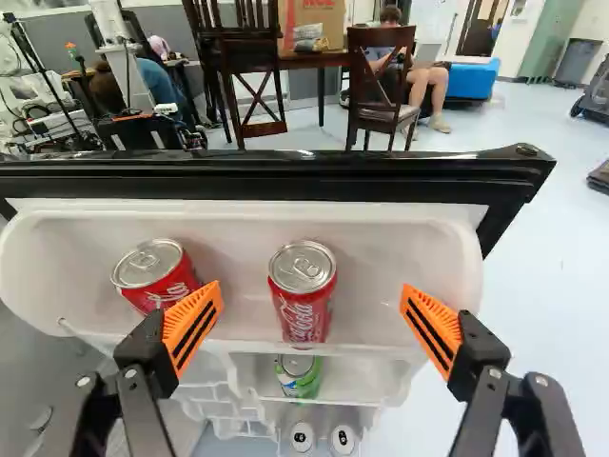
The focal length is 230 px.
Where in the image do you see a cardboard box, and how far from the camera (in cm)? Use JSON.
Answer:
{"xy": [319, 15], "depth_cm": 181.8}

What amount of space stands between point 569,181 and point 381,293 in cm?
252.0

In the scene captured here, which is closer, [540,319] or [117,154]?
[117,154]

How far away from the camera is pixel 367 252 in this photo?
0.662 feet

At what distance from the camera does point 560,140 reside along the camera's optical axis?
238.4 cm

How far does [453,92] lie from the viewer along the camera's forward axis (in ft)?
10.227

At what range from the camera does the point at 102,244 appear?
0.217 meters

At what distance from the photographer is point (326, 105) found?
3.523m

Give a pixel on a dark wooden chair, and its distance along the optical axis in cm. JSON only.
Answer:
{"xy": [383, 113], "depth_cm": 151.4}

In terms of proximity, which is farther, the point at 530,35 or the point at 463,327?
the point at 530,35

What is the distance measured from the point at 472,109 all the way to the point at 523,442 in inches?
170.24

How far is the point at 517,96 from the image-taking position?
13.012ft

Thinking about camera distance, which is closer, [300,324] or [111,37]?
[300,324]

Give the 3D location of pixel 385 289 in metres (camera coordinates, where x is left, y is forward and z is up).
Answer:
(-0.071, 0.228, -0.052)

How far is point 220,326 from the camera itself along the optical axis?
0.243 m

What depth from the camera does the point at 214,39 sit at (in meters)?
1.403

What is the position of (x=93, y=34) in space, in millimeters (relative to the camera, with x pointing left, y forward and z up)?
(1653, 1599, 1517)

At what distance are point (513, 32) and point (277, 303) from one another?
7.554 m

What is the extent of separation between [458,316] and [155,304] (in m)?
0.216
